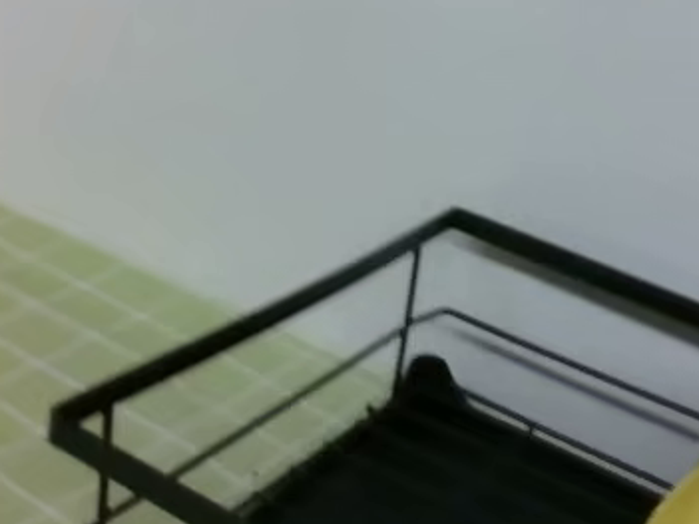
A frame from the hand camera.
| camera-to-spot at pixel (407, 112) distance | 61.9 cm. |
| the spot at pixel (534, 313) to the spot at pixel (407, 112) straight line | 12.2 cm. |
| distance camera to the spot at pixel (488, 242) | 60.4 cm. |
| depth of the spot at pixel (168, 471) | 57.8 cm. |
| more remote of the spot at pixel (395, 277) and the spot at pixel (602, 108) | The spot at pixel (395, 277). |
| the spot at pixel (194, 389) depth | 63.9 cm. |
| camera-to-spot at pixel (534, 313) distance | 62.1 cm. |
